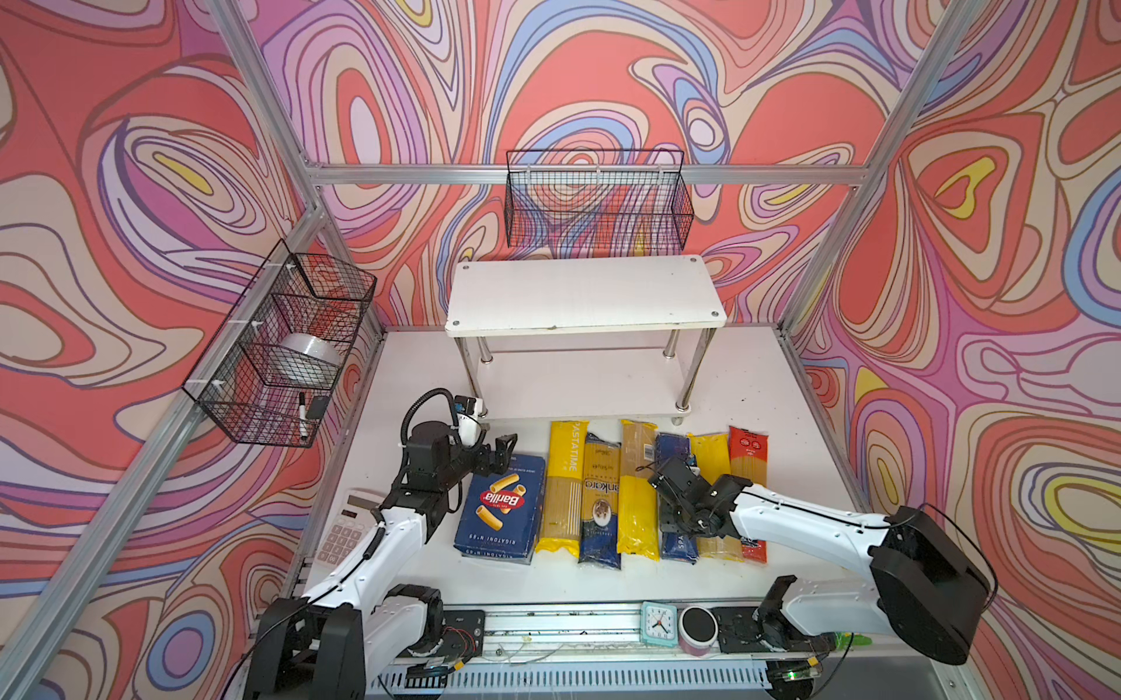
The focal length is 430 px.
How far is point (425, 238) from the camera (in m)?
1.055
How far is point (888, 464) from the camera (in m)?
0.895
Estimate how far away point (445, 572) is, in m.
0.824
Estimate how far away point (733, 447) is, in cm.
98.1
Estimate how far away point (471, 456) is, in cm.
75.7
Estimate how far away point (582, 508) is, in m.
0.873
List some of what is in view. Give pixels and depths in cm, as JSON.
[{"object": "teal alarm clock", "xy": [658, 620], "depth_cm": 74.7}, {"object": "yellow Pastatime spaghetti bag", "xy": [563, 494], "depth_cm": 89.2}, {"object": "pink round speaker", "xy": [697, 626], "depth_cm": 71.0}]
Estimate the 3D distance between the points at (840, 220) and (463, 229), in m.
0.901
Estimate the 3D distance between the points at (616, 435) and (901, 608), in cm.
61.9
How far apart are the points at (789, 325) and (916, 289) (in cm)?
44.3
